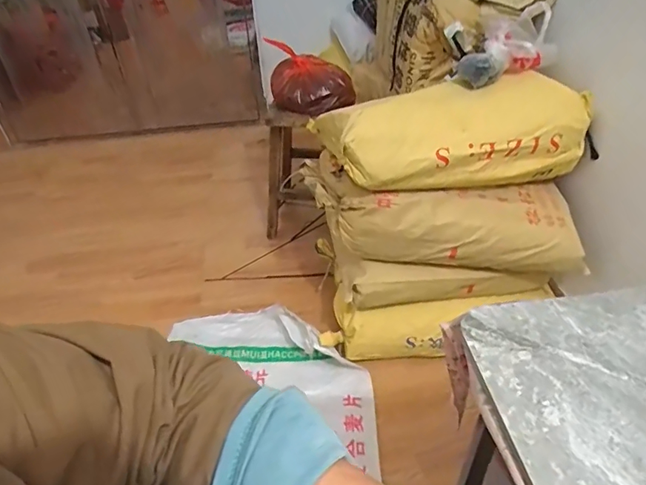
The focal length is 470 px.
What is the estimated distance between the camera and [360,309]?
128.0 cm

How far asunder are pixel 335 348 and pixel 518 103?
2.644 ft

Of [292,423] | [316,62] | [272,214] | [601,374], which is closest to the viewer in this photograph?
[292,423]

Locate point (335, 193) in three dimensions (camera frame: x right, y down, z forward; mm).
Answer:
(33, -123, 1194)

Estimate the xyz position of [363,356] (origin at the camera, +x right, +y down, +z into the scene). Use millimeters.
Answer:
(114, 321, 1327)

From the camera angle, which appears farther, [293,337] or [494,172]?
[293,337]

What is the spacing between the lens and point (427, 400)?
125.6 centimetres

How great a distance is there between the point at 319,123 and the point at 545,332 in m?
1.068

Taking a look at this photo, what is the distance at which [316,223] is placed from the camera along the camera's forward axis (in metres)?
1.942

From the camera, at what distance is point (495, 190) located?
122.4cm

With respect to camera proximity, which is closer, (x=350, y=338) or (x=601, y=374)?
(x=601, y=374)

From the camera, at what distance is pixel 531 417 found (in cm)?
38.2

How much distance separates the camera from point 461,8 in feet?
4.500

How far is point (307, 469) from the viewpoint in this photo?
0.802ft

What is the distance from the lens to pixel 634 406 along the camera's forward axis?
0.390 meters

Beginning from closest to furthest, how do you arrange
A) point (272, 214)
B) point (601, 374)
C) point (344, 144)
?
point (601, 374)
point (344, 144)
point (272, 214)

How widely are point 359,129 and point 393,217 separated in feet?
0.747

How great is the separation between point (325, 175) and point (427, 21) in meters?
0.565

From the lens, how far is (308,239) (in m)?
1.964

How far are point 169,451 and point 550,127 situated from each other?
1140mm

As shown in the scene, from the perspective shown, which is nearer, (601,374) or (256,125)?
(601,374)

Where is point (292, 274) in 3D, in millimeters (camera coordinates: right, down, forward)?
(-112, 120, 1754)

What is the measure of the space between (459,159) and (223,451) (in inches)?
37.88
